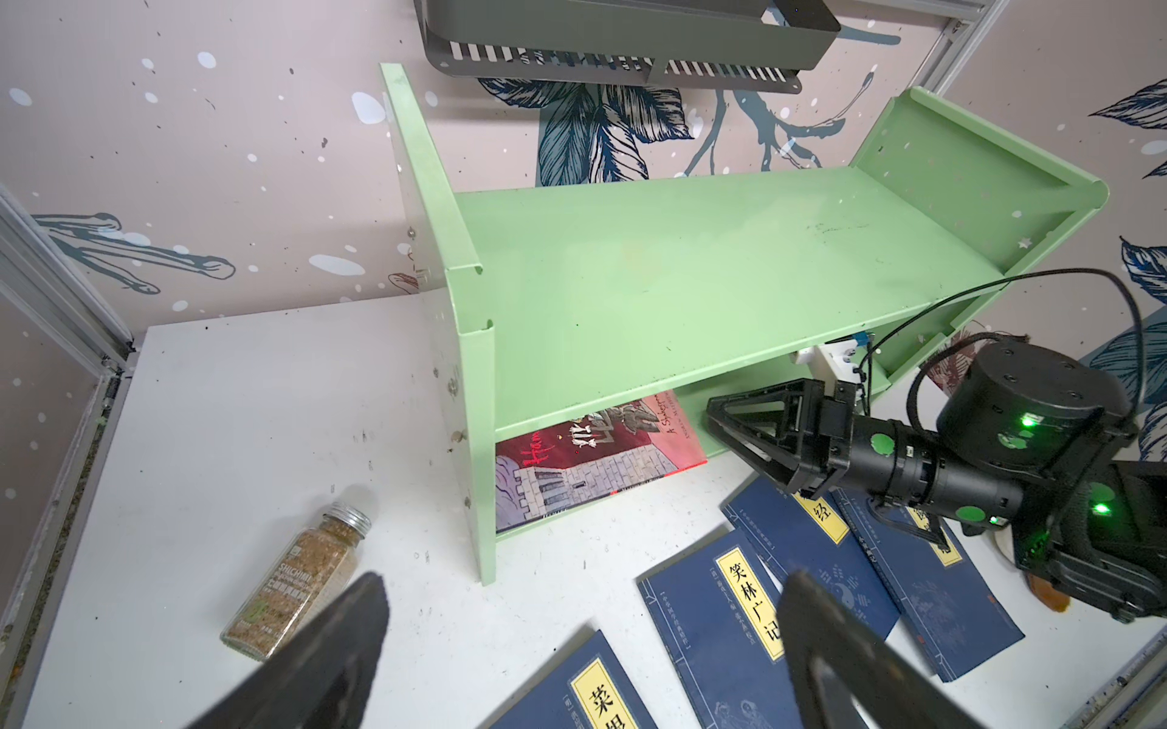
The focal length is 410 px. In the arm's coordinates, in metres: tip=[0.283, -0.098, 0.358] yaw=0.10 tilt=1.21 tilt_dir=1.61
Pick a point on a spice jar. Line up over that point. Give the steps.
Spice jar: pixel (306, 581)
Where the gripper would land: (514, 713)
Error right in the picture ≈ -0.178 m
Error up in the picture ≈ 0.077 m
Picture right, in the arm's axes = (cos(yaw), sin(yaw)) = (cos(0.10), sin(0.10)) = (0.995, 0.100)
Picture up, in the arm's axes = (-sin(yaw), cos(yaw)) = (-0.100, 0.995)
Move = error right · picture right + error up · picture up = -0.178 · (0.995, 0.100) + 0.077 · (-0.100, 0.995) = (-0.185, 0.059) m
Goal = tip + move = (0.283, -0.098) + (-0.185, 0.059) = (0.098, -0.039) m
Length of the move = √((-0.185)² + 0.059²) = 0.194 m
Lined up to begin with (within 0.02 m)? 0.194 ≥ 0.02, so no
